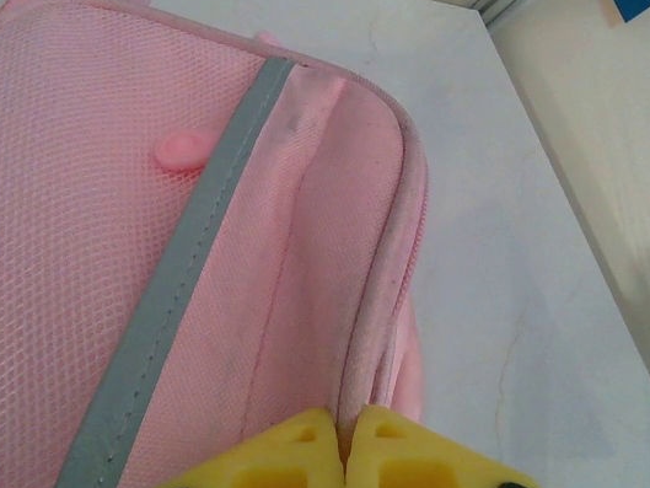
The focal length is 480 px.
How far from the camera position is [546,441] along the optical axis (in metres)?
0.410

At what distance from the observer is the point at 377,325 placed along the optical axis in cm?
10.1

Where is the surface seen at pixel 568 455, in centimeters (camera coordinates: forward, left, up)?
(42.1, -21.9, -19.0)

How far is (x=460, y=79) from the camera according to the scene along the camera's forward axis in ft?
1.779

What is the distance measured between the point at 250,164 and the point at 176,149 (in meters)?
0.028

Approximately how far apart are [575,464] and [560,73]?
472mm

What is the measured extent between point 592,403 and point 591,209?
10.55 inches

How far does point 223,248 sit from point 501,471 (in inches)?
4.51

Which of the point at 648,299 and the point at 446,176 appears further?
the point at 648,299

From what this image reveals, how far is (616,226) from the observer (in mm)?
605

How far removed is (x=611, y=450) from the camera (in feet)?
1.513

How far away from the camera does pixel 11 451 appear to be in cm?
12.5

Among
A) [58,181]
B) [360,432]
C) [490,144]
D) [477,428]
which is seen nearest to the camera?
[360,432]

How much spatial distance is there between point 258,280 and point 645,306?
0.618 metres

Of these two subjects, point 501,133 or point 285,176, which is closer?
point 285,176

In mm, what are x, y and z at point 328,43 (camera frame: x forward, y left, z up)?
(432, -3, 178)

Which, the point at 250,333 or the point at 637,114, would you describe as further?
the point at 637,114

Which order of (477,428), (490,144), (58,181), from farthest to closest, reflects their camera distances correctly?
(490,144)
(477,428)
(58,181)

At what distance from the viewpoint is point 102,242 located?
151mm

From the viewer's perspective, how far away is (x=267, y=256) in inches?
6.30

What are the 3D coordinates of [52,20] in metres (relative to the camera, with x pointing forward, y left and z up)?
(0.171, 0.095, 0.078)

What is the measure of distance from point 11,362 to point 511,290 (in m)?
0.421

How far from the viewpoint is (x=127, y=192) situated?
6.39 inches
